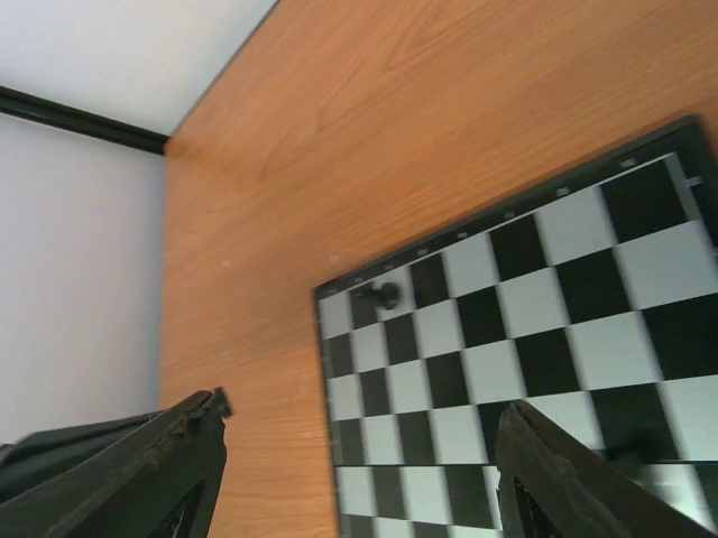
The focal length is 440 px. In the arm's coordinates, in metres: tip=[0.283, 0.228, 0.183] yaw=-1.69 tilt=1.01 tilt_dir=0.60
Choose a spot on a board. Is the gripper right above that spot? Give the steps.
Board: at (567, 299)
Spot straight below the gripper: (616, 384)
Error right in the picture ≈ -0.018 m
Error up in the picture ≈ 0.041 m
Picture right, in the arm's axes = (cos(yaw), sin(yaw)) = (cos(-1.69), sin(-1.69)) = (-0.119, -0.993)
Picture up, in the arm's axes = (-sin(yaw), cos(yaw)) = (0.993, -0.119)
Move = error right · picture right + error up · picture up = -0.018 · (-0.119, -0.993) + 0.041 · (0.993, -0.119) = (0.043, 0.013) m
Goal = tip + move = (0.283, 0.228) + (0.043, 0.013) = (0.326, 0.241) m
Length of the move = √(0.043² + 0.013²) = 0.045 m
Lined up (within 0.02 m)? 0.045 ≥ 0.02, so no
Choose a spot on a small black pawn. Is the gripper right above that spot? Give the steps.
Small black pawn: at (385, 297)
Spot straight below the gripper: (616, 384)
Error right in the picture ≈ -0.133 m
Error up in the picture ≈ 0.054 m
Picture right, in the arm's axes = (cos(yaw), sin(yaw)) = (cos(-1.69), sin(-1.69)) = (-0.119, -0.993)
Picture up, in the arm's axes = (-sin(yaw), cos(yaw)) = (0.993, -0.119)
Move = error right · picture right + error up · picture up = -0.133 · (-0.119, -0.993) + 0.054 · (0.993, -0.119) = (0.069, 0.126) m
Goal = tip + move = (0.283, 0.228) + (0.069, 0.126) = (0.352, 0.354) m
Length of the move = √(0.069² + 0.126²) = 0.144 m
Lined up (within 0.02 m)? 0.144 ≥ 0.02, so no
